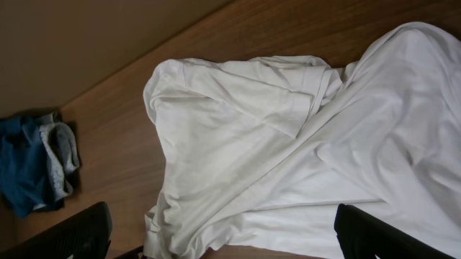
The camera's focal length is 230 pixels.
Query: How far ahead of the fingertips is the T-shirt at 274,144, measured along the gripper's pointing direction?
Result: In the pointing direction, the distance still to close between the jaws and the T-shirt at 274,144 is 8.4 inches.
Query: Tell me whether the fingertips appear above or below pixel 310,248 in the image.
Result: The fingertips appear above pixel 310,248 in the image.
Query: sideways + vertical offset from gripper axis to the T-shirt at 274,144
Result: In the tool frame, pointing the fingers straight at the T-shirt at 274,144 calls for a shift of 2.4 inches right and 3.3 inches down.
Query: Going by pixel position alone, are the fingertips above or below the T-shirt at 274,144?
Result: In the photo, the fingertips are below the T-shirt at 274,144.
